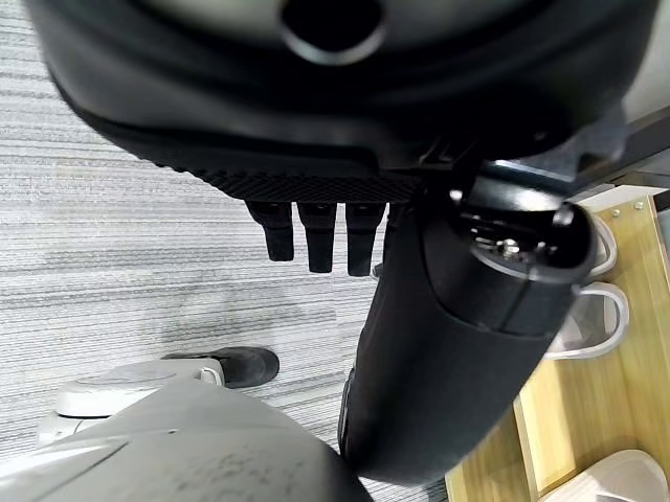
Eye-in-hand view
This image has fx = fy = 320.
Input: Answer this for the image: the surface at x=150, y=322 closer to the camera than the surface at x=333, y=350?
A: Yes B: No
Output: A: Yes
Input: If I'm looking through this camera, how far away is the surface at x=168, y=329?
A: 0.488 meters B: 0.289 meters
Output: A: 0.488 meters
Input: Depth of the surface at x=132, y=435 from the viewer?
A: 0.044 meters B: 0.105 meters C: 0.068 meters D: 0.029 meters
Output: B: 0.105 meters
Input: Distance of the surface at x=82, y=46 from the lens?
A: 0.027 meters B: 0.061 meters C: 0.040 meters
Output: C: 0.040 meters
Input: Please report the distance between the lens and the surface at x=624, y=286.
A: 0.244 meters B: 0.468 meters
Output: B: 0.468 meters
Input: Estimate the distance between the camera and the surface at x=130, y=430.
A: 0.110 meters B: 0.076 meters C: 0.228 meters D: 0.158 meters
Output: A: 0.110 meters
